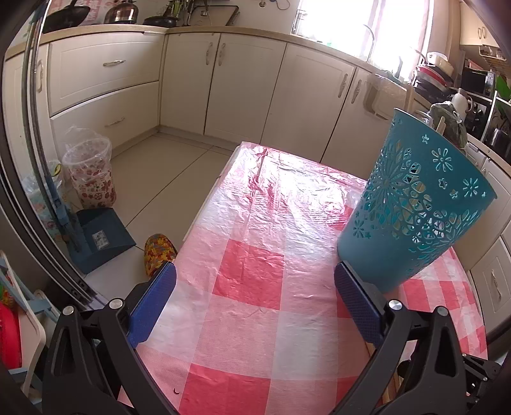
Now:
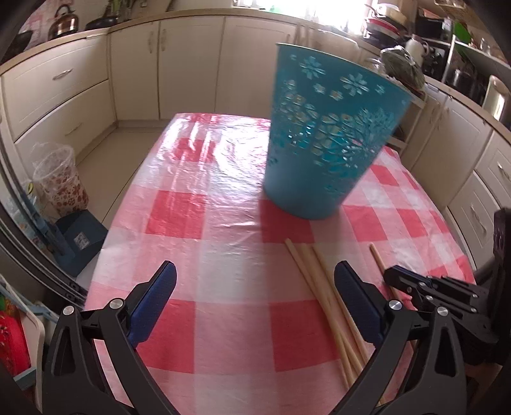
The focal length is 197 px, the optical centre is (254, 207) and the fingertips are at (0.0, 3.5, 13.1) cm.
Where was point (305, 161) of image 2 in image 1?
[400, 245]
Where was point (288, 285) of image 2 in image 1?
[355, 360]
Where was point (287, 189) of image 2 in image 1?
[368, 263]
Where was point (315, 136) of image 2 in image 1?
[421, 226]
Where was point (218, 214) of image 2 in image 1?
[297, 281]
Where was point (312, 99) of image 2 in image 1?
[432, 191]
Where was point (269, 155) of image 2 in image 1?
[357, 224]
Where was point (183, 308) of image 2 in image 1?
[257, 386]
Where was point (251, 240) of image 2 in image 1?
[328, 314]
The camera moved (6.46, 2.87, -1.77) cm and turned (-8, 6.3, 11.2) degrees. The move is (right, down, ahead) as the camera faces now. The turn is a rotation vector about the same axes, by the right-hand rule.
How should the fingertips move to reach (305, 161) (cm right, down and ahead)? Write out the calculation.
Match in image 1: (400, 245)
Lens distortion: too large to triangulate
Depth by eye ≈ 15.7 cm
Right of the camera ≈ 4.2 cm
Down from the camera ≈ -3.9 cm
From the fingertips = (right, down, depth) - fingertips = (4.2, -3.9, 15.7) - (0.0, 3.5, 13.1) = (4.2, -7.4, 2.6) cm
If I closed now, would that point be between the fingertips? no
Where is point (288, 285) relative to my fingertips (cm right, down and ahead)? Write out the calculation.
Match in image 1: (355, 360)
Lens distortion: too large to triangulate
Depth by eye ≈ 15.3 cm
Right of the camera ≈ 2.9 cm
Down from the camera ≈ 6.4 cm
From the fingertips = (right, down, depth) - fingertips = (2.9, 6.4, 15.3) - (0.0, 3.5, 13.1) = (2.9, 2.9, 2.2) cm
If I closed now, would that point be between the fingertips? no
